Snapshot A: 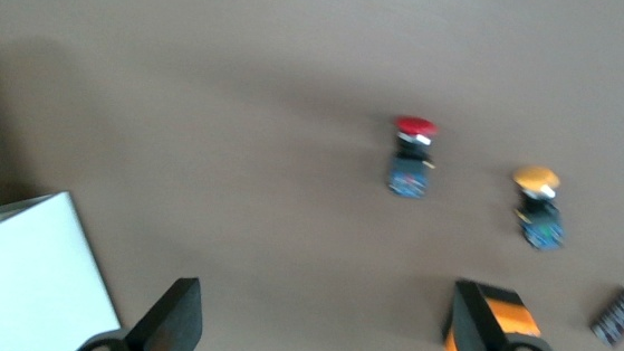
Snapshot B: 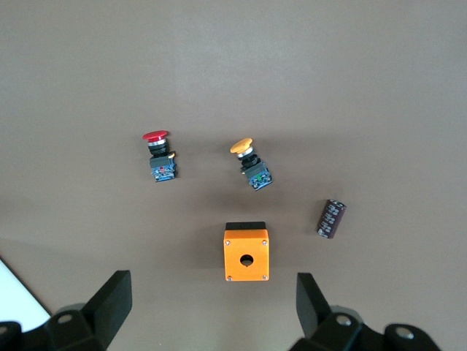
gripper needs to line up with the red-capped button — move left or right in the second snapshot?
left

